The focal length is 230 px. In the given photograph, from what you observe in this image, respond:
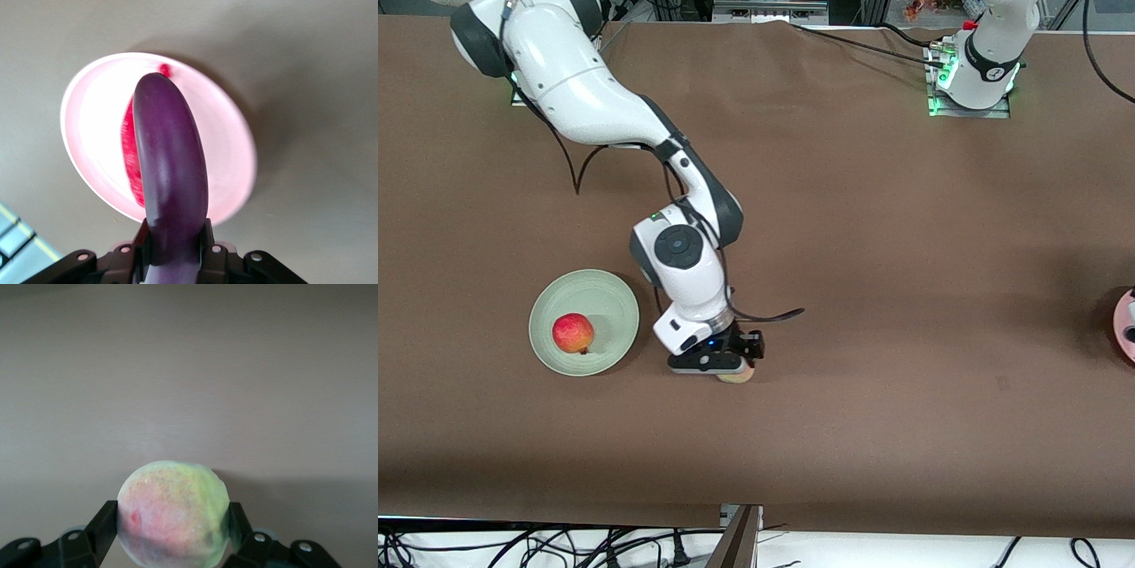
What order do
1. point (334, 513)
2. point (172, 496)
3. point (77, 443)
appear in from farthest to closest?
point (77, 443), point (334, 513), point (172, 496)

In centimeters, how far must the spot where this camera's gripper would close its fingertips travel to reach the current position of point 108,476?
10.8

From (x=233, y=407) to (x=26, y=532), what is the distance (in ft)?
0.849

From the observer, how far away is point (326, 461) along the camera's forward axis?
210 mm

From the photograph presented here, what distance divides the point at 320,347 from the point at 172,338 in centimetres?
15.4

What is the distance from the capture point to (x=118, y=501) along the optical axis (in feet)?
0.494

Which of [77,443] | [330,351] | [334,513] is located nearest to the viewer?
[334,513]

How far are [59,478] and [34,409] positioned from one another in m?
0.089

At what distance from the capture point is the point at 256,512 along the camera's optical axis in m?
0.213

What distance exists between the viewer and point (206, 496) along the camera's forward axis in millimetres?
142

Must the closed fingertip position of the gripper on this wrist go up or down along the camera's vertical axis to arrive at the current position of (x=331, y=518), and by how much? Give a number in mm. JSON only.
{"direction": "down", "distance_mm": 22}

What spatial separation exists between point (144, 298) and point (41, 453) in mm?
215

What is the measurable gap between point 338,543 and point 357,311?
0.724 ft

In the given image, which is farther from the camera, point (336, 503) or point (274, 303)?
point (274, 303)

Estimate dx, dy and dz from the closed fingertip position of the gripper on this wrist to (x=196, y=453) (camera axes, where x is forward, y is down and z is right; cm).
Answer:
(6.6, -3.3, 1.7)

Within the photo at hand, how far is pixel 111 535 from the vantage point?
0.140 metres

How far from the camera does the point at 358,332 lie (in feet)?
0.730

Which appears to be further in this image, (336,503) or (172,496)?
(336,503)

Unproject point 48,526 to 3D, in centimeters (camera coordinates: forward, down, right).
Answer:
(24.2, 10.7, -15.1)

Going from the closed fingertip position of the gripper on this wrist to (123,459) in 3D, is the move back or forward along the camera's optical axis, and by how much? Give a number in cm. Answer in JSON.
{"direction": "forward", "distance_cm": 7.7}

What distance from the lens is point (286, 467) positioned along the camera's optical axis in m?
0.215

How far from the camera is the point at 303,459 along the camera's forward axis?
0.213 metres

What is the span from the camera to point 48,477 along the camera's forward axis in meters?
0.251

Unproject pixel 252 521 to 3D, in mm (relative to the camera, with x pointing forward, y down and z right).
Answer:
(213, 88, 58)

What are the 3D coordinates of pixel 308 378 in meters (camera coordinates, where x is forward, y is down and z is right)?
(0.224, -0.047, 0.116)

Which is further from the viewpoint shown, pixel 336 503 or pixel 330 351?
pixel 330 351

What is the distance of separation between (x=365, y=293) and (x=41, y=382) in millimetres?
365
